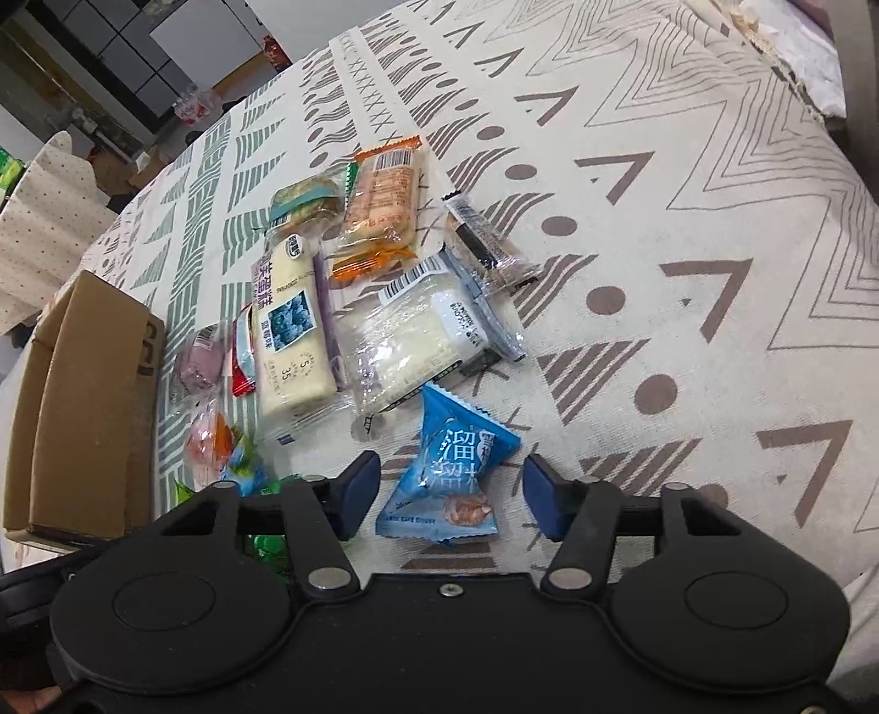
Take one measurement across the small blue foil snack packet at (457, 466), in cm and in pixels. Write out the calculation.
Actual size ≈ 5.1 cm
Edges: (432, 539), (477, 410)
Size in pixels = √((477 - 432)² + (539 - 410)²) = 137 px
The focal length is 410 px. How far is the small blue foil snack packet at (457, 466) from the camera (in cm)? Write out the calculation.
Distance = focal length · actual size / size in pixels = 410 · 5.1 / 137 = 15.3 cm
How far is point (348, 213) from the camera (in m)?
0.226
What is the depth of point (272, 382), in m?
0.187
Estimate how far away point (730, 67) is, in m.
0.155
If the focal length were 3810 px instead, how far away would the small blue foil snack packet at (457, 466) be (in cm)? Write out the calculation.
Distance = focal length · actual size / size in pixels = 3810 · 5.1 / 137 = 141.8 cm
